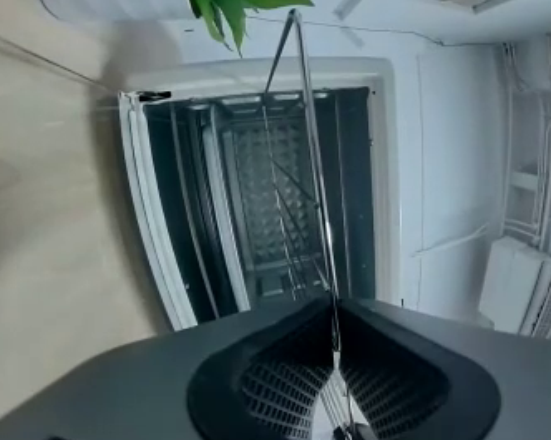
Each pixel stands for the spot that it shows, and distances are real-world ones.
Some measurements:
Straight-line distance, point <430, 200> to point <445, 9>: 1.46 metres.
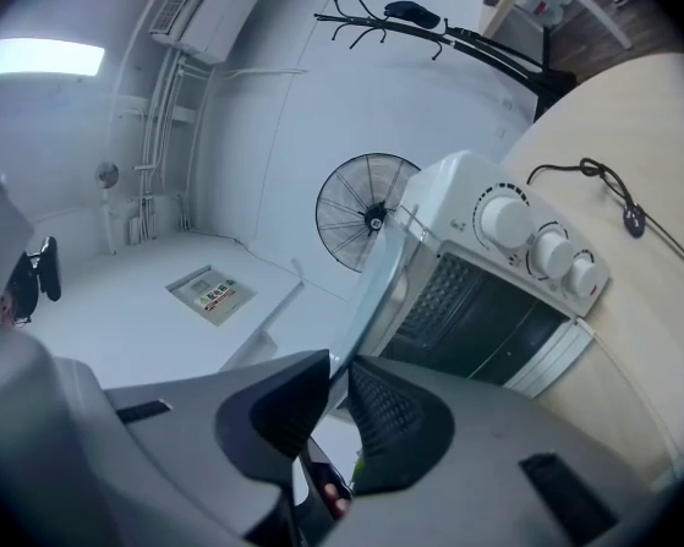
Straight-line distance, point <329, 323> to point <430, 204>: 1.42 metres.
